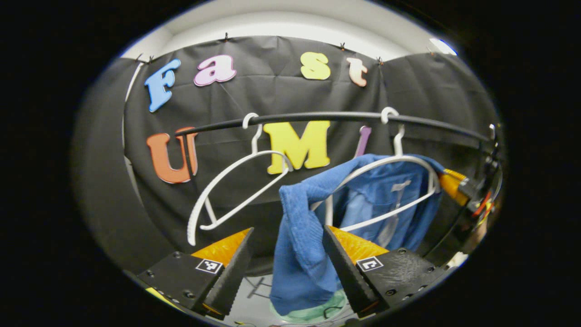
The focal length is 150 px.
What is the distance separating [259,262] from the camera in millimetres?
860

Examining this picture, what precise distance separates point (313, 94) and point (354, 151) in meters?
0.438

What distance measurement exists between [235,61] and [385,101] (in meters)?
0.990

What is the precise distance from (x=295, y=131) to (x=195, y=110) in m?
0.490

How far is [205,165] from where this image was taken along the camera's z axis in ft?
1.934

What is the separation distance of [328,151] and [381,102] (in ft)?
2.049

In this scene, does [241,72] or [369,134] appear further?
[369,134]

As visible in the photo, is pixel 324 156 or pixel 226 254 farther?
pixel 324 156

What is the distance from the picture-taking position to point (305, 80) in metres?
0.606

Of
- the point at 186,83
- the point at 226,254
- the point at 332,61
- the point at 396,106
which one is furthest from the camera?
the point at 396,106

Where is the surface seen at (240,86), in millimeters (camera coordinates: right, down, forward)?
(-220, -420, 542)

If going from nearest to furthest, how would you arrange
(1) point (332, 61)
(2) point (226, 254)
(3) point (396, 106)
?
(2) point (226, 254) < (1) point (332, 61) < (3) point (396, 106)

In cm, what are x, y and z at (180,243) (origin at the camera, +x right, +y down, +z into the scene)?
(-73.5, 58.4, 64.9)

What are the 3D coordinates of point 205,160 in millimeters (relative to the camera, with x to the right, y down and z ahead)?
(-378, -39, 585)

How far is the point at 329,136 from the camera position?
73.1 cm

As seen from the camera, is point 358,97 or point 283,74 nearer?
point 283,74

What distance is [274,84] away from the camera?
57.7cm

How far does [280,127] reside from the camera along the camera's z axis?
0.629 meters

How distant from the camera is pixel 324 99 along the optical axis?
668 millimetres

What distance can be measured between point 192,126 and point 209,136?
11.0 centimetres

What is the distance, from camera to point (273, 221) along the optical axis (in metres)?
0.778

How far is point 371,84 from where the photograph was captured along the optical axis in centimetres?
73.2

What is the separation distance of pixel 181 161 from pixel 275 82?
2.032 feet
